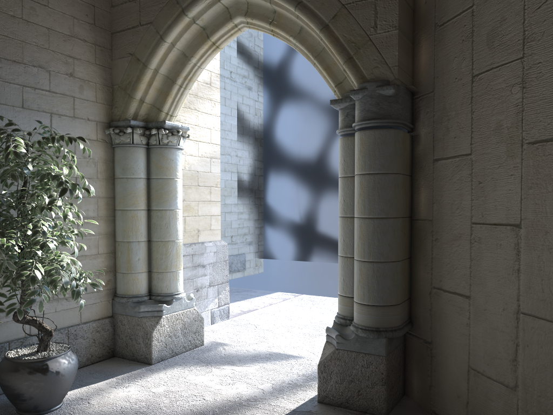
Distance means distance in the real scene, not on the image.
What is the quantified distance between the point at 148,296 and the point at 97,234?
0.58 meters

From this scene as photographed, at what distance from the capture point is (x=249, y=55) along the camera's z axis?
5.11 m

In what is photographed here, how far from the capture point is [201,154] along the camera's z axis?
4.42 metres

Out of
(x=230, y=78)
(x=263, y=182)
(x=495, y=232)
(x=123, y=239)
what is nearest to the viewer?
(x=495, y=232)

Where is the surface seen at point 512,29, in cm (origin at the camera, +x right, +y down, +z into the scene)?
(97, -82, 196)

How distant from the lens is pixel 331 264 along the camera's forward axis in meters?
9.35

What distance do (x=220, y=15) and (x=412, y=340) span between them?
7.88 ft

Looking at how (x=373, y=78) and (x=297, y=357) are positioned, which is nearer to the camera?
(x=373, y=78)

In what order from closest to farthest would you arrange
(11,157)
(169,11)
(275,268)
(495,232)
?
(495,232) < (11,157) < (169,11) < (275,268)

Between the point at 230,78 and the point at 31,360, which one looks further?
the point at 230,78

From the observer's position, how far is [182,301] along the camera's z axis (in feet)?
11.9

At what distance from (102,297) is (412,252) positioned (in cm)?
221

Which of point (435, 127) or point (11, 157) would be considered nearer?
point (11, 157)

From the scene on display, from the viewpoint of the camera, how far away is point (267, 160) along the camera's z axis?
16.6ft

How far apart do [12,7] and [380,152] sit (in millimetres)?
2349

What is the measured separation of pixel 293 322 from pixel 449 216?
8.35 ft

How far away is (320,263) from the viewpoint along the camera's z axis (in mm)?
9468

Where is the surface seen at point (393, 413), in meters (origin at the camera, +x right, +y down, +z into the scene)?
(0.63, 0.99, 2.59)

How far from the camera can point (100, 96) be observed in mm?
3428

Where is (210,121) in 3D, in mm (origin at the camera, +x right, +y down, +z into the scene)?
(-620, -1024, 4520)

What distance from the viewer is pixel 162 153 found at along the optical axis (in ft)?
11.5

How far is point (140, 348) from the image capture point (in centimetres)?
342

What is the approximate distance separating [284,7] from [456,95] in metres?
1.18
